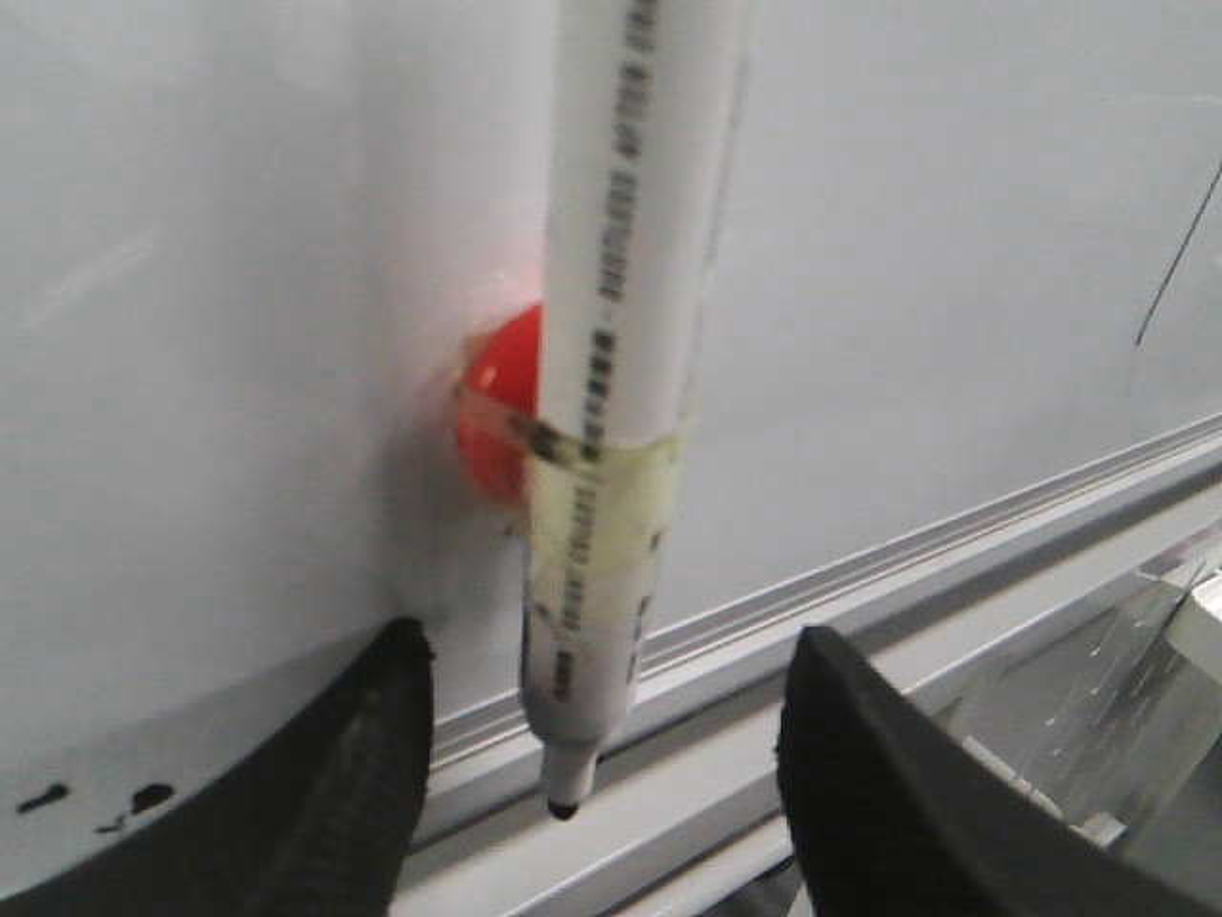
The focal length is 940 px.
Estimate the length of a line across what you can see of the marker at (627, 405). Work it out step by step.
True span ~ 1.4 cm
Edge pixels: (539, 393), (685, 413)
Span in pixels = sqrt((685 - 539)**2 + (413 - 393)**2) = 147 px
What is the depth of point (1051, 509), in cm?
24.7
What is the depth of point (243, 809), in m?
0.073
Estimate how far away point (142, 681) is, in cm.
10.1
